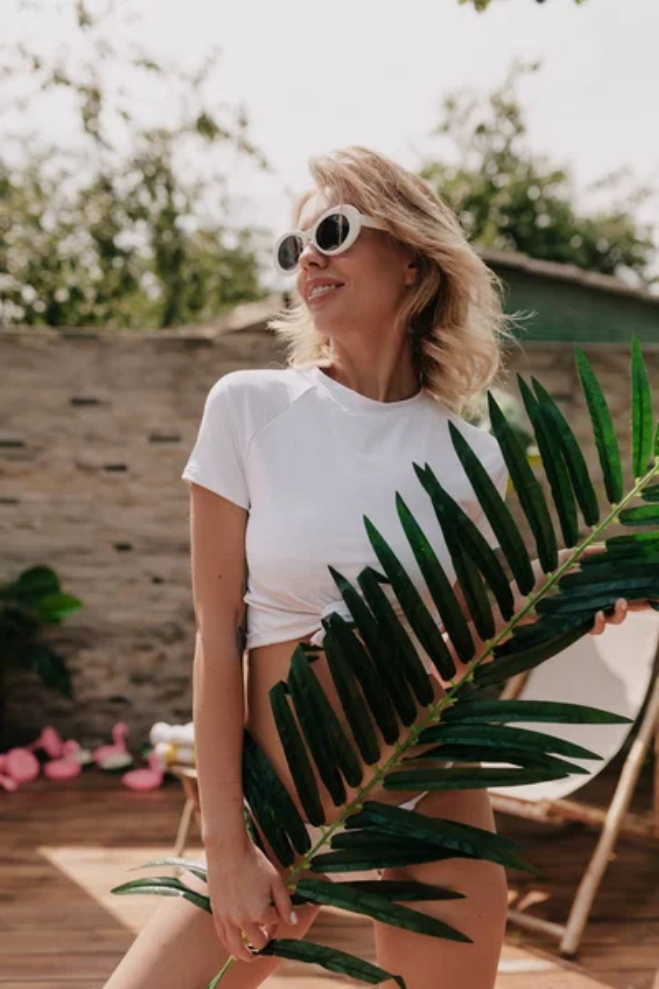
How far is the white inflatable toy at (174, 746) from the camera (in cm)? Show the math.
Edge pixels: (166, 722), (166, 771)
Actual span ≈ 17.1 cm
Apparent span = 771 - 722 = 49 px
Focal length ≈ 1030 px
Distance from the camera = focal length * actual span / apparent span = 1030 * 17.1 / 49 = 359.4 cm
